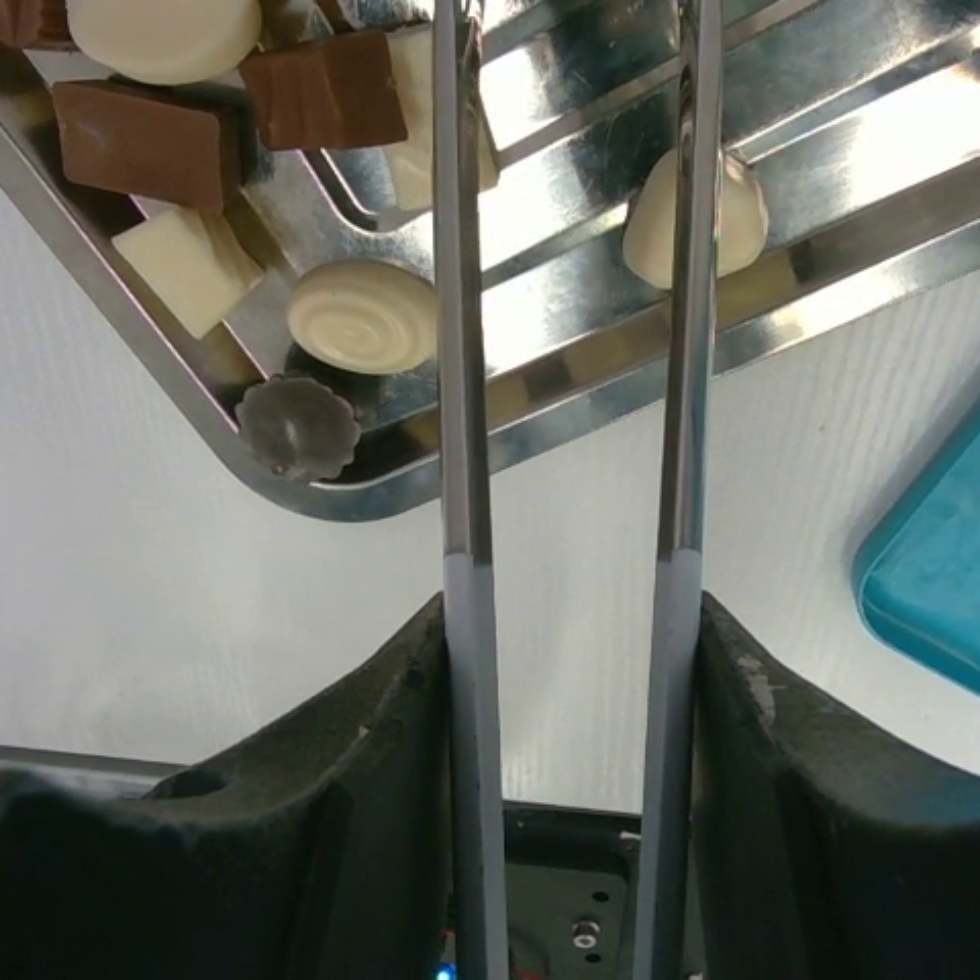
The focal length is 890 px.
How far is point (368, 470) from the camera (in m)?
0.237
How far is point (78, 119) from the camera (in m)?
0.185
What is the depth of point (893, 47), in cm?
18.2
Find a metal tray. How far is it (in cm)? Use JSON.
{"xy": [948, 127], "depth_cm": 18.9}
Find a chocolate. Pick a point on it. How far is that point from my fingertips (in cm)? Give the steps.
Where the fingertips would meet: at (574, 603), depth ≈ 14.9 cm
Chocolate: at (148, 143), depth ≈ 18.6 cm
Ahead = object depth − fingertip depth = 18.6 − 14.9 = 3.7 cm
Right of the fingertips ≈ -9.1 cm
Down from the fingertips ≈ -9.3 cm
Total distance = √(ahead² + right² + down²) = √(3.7² + (-9.1)² + (-9.3)²) = 13.5 cm
